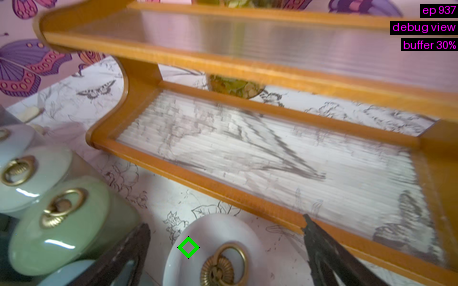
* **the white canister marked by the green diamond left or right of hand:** left
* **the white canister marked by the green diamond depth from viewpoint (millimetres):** 117
